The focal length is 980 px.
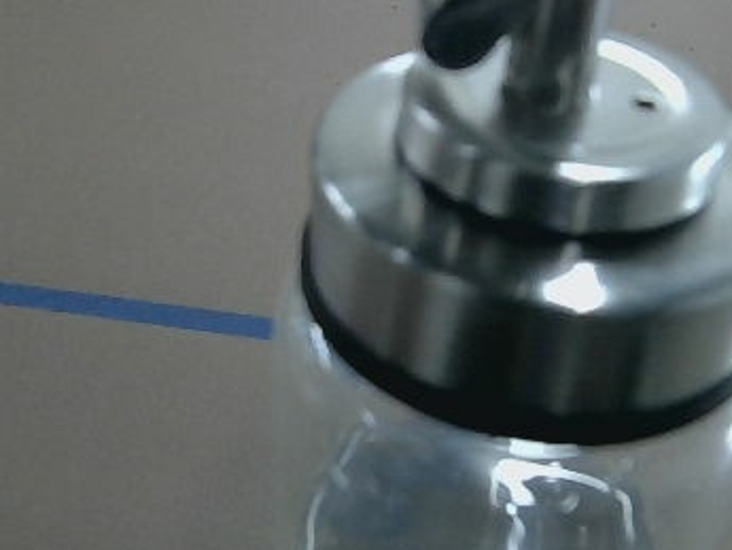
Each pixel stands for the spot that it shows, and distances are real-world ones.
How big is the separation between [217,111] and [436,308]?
13.42 inches

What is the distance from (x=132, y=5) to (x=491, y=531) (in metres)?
0.427

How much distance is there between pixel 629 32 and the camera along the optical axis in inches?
19.83

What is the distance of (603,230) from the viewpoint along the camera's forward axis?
0.296 feet

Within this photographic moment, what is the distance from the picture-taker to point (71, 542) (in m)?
0.251

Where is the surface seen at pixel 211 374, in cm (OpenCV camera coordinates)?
(-4.7, 3.0, 30.0)

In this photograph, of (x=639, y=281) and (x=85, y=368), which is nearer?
(x=639, y=281)

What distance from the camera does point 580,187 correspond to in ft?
0.289

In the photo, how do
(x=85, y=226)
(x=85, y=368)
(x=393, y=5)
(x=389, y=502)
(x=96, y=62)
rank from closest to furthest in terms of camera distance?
(x=389, y=502), (x=85, y=368), (x=85, y=226), (x=96, y=62), (x=393, y=5)

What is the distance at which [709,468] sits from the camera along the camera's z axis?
14.2 centimetres

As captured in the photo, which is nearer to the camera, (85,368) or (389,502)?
(389,502)

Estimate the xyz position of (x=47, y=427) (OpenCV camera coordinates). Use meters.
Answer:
(-0.090, 0.043, 0.279)

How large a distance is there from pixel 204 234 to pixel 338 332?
0.257 meters

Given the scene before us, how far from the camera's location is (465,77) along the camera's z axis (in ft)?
0.324

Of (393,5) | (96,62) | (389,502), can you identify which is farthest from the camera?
(393,5)

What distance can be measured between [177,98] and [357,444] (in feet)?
1.107

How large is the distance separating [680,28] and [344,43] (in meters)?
0.181

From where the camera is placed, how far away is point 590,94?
0.322 feet

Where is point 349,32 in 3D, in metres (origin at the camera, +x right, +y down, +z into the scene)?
(-0.008, -0.118, 0.479)

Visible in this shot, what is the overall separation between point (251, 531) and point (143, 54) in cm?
26.2

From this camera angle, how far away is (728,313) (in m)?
0.090

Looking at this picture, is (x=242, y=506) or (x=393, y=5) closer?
(x=242, y=506)

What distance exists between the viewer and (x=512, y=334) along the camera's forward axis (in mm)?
88
